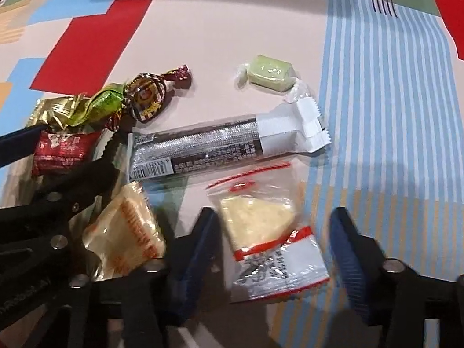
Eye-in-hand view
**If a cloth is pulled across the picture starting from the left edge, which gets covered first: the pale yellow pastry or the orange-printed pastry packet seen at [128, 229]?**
The orange-printed pastry packet

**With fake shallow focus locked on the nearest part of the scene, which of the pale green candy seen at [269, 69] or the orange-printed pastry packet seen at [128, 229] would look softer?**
The pale green candy

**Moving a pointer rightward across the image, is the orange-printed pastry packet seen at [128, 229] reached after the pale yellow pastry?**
No

